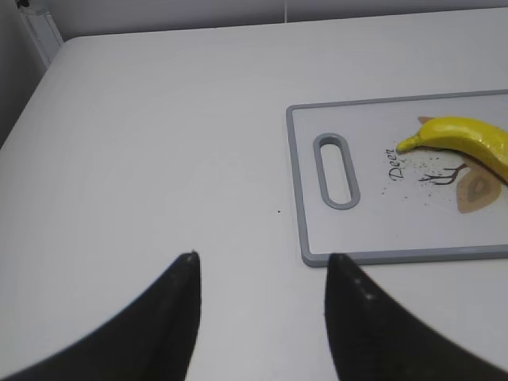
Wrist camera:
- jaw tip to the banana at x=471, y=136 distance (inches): 15.1
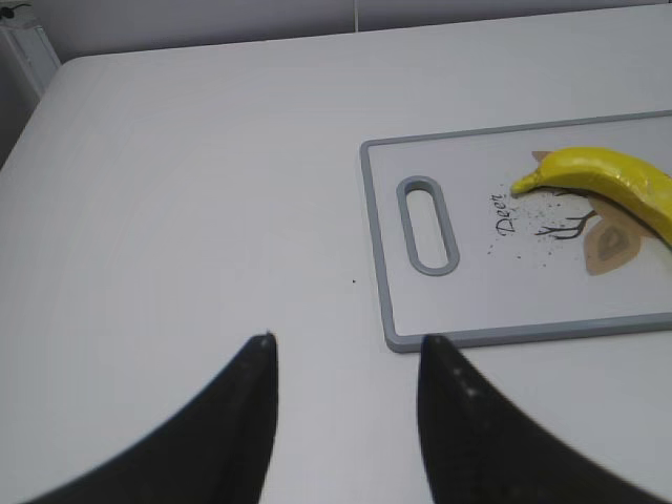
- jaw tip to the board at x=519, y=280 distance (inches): 12.1
